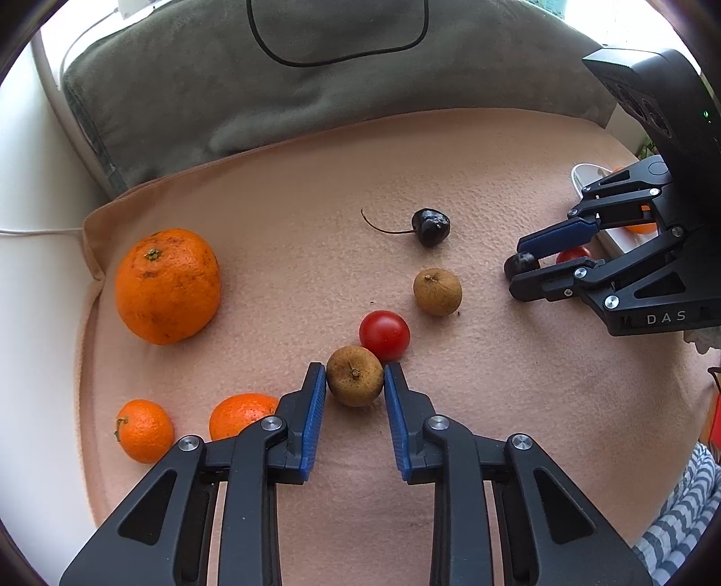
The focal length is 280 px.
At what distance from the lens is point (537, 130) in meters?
0.253

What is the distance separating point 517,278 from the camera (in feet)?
0.461

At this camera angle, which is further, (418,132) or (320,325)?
(418,132)

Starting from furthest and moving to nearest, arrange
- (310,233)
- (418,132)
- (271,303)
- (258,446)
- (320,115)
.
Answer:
(418,132) > (320,115) > (310,233) > (271,303) > (258,446)

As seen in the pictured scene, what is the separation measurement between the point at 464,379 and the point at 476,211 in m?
0.126

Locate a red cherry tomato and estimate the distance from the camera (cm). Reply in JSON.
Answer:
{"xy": [384, 336], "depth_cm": 12.9}

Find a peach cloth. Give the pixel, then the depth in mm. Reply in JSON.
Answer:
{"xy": [293, 171], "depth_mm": 216}

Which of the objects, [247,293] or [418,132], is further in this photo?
[418,132]

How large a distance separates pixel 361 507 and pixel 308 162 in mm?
250

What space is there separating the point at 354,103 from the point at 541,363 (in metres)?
0.255

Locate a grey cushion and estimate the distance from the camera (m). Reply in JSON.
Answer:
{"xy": [225, 90], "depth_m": 0.173}

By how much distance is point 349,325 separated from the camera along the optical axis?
0.150 metres

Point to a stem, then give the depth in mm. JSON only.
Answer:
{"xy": [387, 231], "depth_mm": 178}

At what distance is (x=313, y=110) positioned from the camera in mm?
209

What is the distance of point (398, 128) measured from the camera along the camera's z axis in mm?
239

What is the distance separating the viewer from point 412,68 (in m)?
0.187

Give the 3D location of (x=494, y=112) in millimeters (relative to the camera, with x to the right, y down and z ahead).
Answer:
(173, -235, 256)

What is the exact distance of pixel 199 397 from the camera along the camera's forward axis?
0.132 meters

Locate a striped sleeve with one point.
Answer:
[681,510]

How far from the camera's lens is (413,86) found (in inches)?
8.05

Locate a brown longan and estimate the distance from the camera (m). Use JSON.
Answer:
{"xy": [355, 375], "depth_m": 0.114}

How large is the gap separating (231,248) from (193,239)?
41 mm

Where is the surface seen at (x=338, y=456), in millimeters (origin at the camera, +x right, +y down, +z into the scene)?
(-8, 73, 115)
